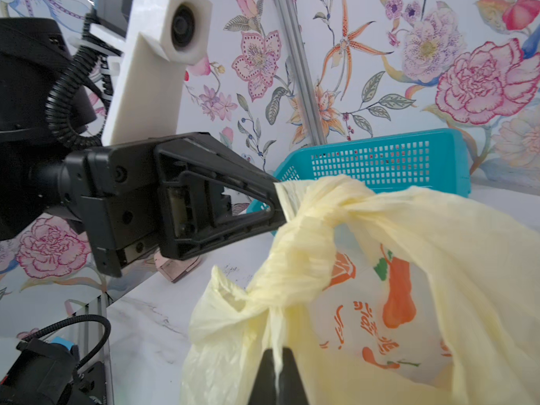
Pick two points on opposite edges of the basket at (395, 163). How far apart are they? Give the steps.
Physical size ≈ 36.8 cm
Edges: (290, 154), (467, 163)
Apparent size = √((467 - 290)² + (163 - 154)²) = 177 px
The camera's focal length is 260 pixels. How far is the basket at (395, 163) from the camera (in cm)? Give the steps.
Distance from the camera = focal length × physical size / apparent size = 260 × 36.8 / 177 = 54.1 cm
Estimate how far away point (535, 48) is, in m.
0.394
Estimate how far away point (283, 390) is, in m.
0.072
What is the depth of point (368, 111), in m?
0.683
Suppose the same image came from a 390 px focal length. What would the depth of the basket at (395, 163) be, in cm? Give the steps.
Distance from the camera = focal length × physical size / apparent size = 390 × 36.8 / 177 = 81.1 cm
